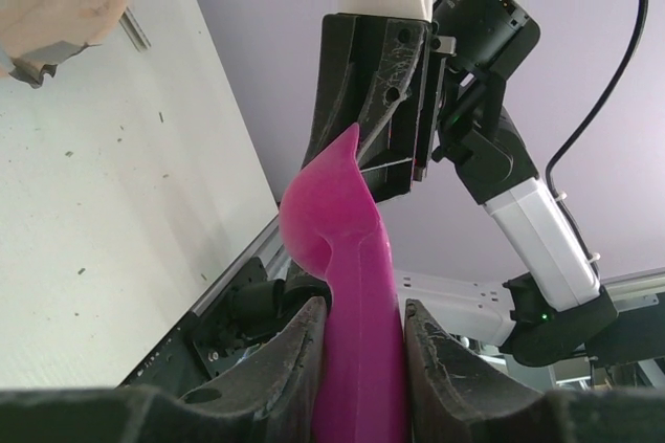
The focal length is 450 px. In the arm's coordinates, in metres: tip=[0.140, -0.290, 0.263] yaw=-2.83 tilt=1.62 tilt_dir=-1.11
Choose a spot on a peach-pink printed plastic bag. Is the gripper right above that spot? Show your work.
Peach-pink printed plastic bag: at (19, 31)
Going straight down, the gripper lands: left of the picture
Gap right in the picture ~ -0.101 m (measured parallel to the ground, though from here the point appears right of the landing spot)
Gap up in the picture ~ 0.089 m
Picture right, in the arm's axes = (cos(yaw), sin(yaw)) = (cos(-2.83), sin(-2.83)) = (-0.952, -0.307)
Picture up, in the arm's axes = (-sin(yaw), cos(yaw)) = (0.307, -0.952)
Move = gap right * picture right + gap up * picture up = -0.101 * (-0.952, -0.307) + 0.089 * (0.307, -0.952) = (0.123, -0.054) m
Target = tip + move = (0.140, -0.290) + (0.123, -0.054) = (0.263, -0.344) m
Length of the move = sqrt(0.123**2 + (-0.054)**2) = 0.134 m
Lined up (within 0.02 m)? 0.134 >= 0.02, so no
